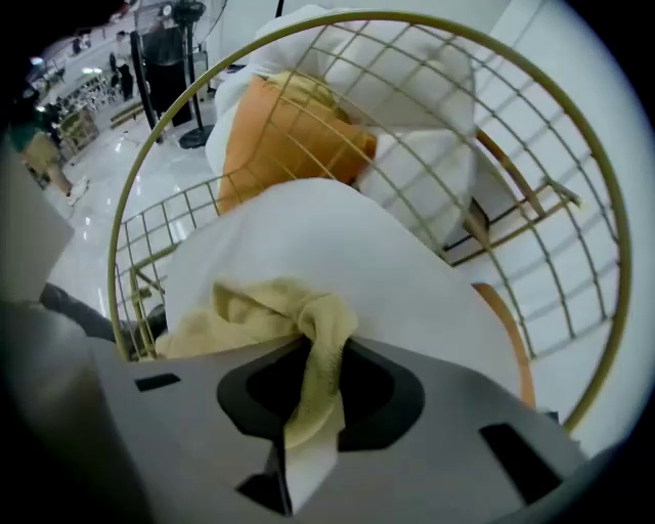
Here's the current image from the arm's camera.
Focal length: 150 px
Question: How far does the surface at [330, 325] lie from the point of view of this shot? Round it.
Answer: 10 centimeters.

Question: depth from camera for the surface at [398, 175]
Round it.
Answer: 27 centimeters.

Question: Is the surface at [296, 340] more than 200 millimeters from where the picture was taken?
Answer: No.

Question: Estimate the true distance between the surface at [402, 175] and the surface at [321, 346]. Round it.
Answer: 32 centimeters.

